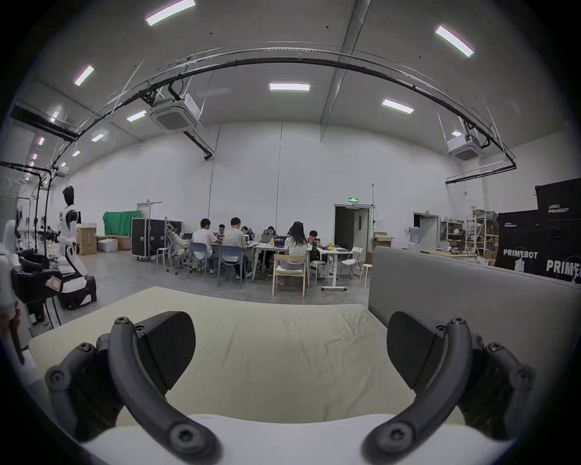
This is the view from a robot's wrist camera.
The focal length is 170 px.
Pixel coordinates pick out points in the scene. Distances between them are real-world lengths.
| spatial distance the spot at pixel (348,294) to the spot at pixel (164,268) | 4.37 meters |
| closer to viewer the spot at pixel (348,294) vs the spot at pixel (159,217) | the spot at pixel (348,294) |
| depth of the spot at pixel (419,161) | 6.28 meters |
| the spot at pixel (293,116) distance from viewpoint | 5.84 meters |
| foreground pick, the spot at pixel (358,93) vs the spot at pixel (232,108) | the spot at pixel (358,93) |
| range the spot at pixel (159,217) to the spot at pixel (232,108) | 5.31 meters |
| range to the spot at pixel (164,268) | 3.63 meters |
